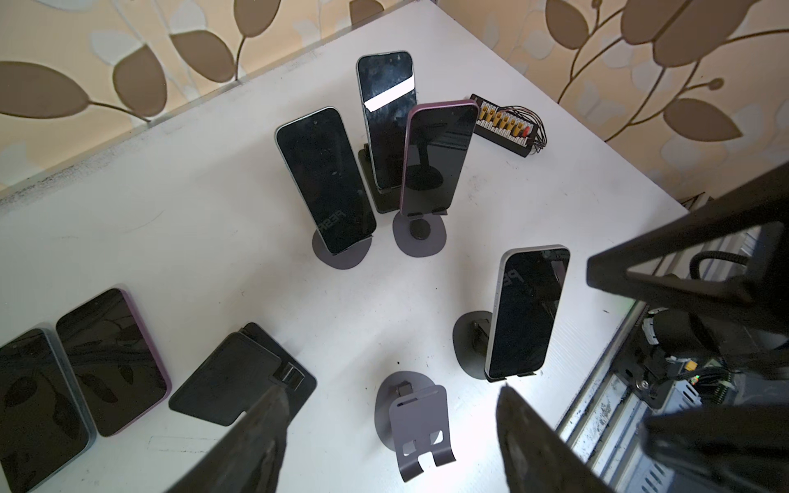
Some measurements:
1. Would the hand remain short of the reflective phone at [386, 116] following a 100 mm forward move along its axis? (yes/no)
yes
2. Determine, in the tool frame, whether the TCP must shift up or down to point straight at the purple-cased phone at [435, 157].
up
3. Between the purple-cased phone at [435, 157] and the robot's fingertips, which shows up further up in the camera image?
the purple-cased phone at [435, 157]
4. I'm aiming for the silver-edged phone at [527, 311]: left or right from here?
right
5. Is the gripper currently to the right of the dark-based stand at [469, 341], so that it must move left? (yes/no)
no
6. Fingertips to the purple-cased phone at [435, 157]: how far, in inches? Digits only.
10.0
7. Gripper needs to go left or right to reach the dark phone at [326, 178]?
left
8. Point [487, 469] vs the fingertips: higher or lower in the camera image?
lower
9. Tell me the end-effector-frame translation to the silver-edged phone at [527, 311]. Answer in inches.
5.4 right, 3.8 down, 6.3 forward
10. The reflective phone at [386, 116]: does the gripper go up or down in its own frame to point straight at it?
up
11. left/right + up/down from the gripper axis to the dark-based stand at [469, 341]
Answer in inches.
4.1 right, 7.5 down
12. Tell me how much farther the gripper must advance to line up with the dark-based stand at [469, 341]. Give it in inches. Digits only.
8.5
